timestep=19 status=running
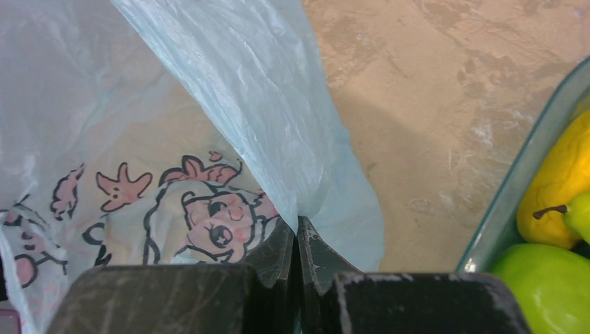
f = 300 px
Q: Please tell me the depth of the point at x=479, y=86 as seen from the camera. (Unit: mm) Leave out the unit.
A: 289
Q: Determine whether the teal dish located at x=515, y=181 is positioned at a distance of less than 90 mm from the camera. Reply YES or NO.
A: NO.
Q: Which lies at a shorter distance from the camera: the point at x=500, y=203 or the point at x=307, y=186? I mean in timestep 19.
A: point at x=307, y=186
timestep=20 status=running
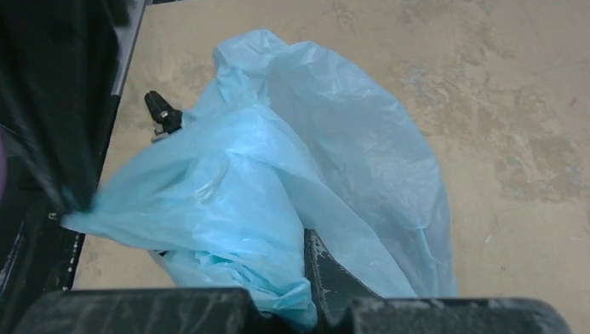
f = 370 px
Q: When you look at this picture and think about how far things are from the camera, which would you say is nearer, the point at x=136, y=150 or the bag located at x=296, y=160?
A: bag located at x=296, y=160
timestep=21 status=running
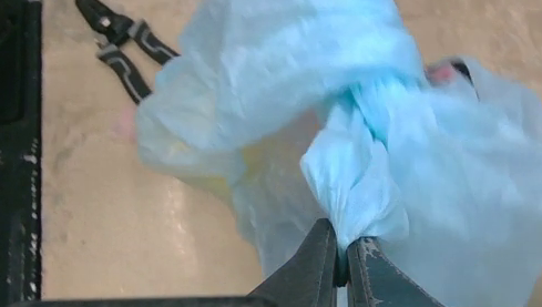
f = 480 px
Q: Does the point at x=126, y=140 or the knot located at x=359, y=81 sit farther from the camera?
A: point at x=126, y=140
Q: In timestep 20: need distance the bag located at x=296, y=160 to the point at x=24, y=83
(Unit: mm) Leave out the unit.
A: 92
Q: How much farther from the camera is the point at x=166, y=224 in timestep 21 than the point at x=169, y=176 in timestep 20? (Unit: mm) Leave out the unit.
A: 286
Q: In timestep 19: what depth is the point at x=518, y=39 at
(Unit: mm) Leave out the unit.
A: 283
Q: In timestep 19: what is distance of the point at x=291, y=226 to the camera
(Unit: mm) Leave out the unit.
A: 124
